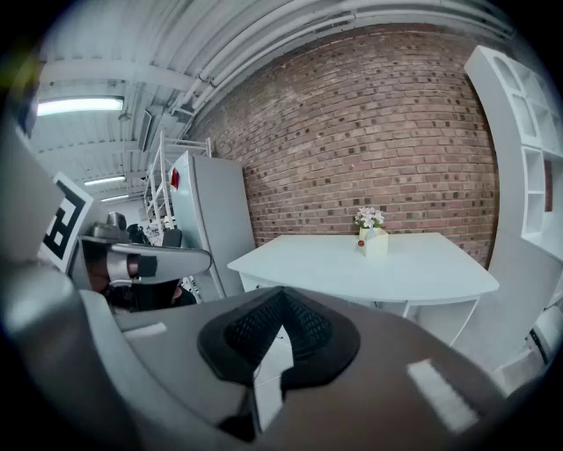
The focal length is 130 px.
Checking pixel (230, 105) against pixel (208, 158), the farther from the camera turns out to be pixel (230, 105).
Checking pixel (216, 110) against pixel (404, 241), the farther from the camera turns out to be pixel (216, 110).
Checking pixel (383, 144) against pixel (295, 159), the farther from the camera turns out to be pixel (295, 159).
The range from the camera to pixel (279, 134) is 0.993 meters.
